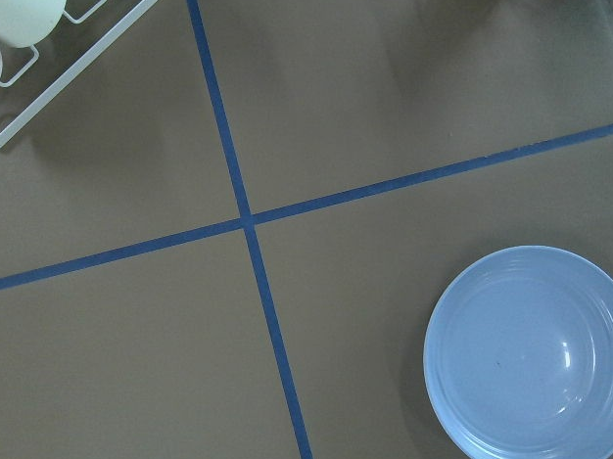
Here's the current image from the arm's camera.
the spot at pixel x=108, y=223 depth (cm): 41.0
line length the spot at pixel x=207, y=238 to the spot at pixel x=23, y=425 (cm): 22.6
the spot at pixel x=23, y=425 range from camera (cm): 39.1
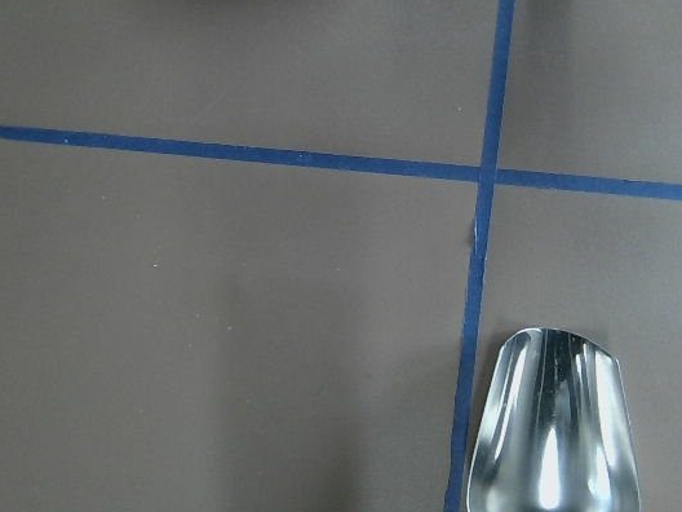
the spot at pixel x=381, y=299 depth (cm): 39.4
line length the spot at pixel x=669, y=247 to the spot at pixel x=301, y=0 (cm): 29.1
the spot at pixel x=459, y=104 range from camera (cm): 39.2
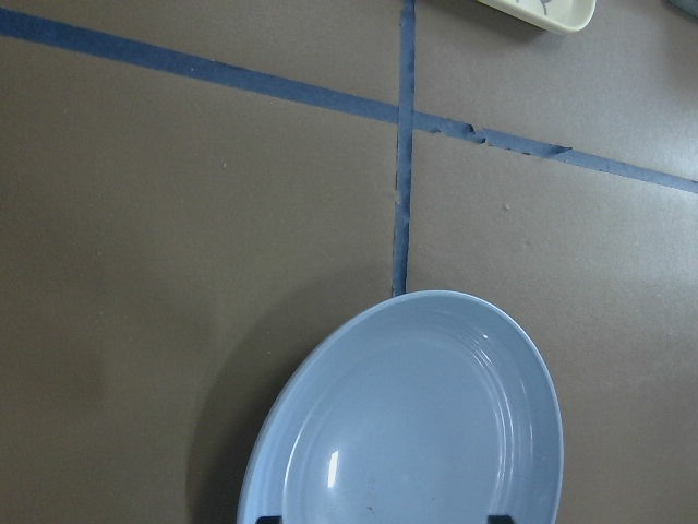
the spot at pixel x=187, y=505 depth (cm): 21.8
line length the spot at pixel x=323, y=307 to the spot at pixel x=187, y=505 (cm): 10.6
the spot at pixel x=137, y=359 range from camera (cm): 20.7
